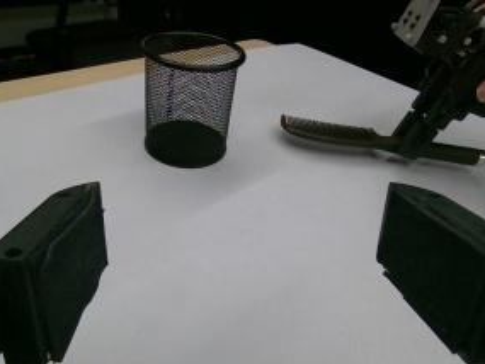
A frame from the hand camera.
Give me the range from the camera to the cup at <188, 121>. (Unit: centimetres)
32.1 cm.
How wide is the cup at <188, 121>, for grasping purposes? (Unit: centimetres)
7.6 cm.
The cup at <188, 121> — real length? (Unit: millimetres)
128 mm.
